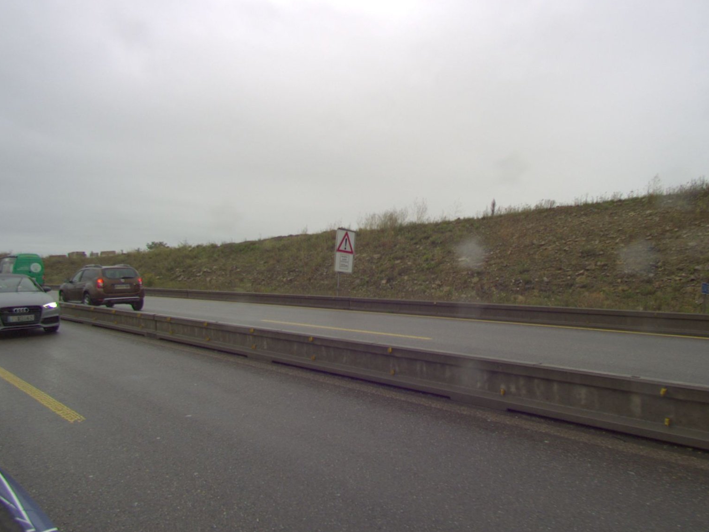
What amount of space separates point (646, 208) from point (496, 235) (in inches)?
288

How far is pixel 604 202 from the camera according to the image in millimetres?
24217

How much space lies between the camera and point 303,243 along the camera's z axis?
3748cm

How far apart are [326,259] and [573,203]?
15783mm

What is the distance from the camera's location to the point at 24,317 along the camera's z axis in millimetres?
11336

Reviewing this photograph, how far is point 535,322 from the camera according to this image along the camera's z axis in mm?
12092

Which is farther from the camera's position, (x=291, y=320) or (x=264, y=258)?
(x=264, y=258)

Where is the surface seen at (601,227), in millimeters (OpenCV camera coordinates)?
(11808, -1778, 21643)

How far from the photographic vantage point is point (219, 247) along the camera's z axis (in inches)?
1805

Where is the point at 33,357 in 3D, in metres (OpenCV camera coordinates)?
(-5.54, 1.53, 8.40)

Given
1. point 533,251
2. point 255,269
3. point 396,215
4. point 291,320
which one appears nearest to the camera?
point 291,320

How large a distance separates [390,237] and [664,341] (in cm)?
2251

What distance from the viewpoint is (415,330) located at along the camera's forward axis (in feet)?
35.8

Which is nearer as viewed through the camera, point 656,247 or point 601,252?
point 656,247

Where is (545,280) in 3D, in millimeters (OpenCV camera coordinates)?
(8118, 589, 19346)

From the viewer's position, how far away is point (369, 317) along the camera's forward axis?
14355 mm

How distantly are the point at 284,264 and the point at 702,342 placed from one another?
90.9 feet

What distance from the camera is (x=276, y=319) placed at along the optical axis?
14.5 m

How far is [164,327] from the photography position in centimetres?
1014

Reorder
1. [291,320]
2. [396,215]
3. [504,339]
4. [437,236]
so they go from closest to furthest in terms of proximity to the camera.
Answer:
[504,339] < [291,320] < [437,236] < [396,215]

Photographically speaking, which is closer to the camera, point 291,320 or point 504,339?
point 504,339

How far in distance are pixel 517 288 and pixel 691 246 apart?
22.1 ft

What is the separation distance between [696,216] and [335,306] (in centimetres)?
1569
